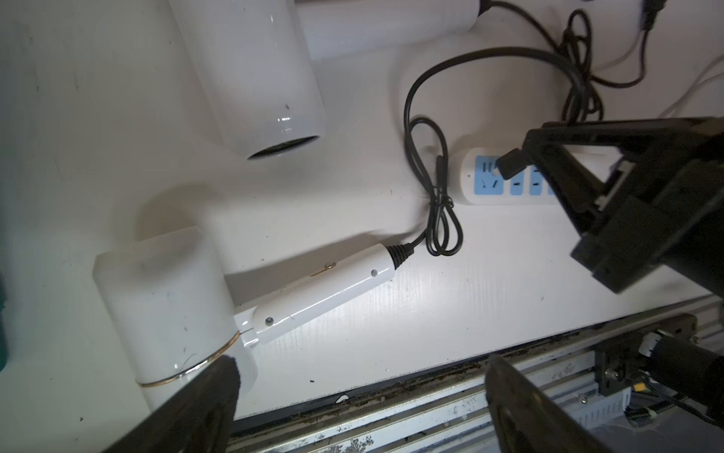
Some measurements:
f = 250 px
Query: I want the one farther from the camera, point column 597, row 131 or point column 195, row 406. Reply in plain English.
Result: Farther: point column 597, row 131
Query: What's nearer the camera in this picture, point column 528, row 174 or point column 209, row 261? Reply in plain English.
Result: Point column 209, row 261.
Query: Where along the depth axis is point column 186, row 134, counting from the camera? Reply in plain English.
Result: Its depth is about 19.5 centimetres.
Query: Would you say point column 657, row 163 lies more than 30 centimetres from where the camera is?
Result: no
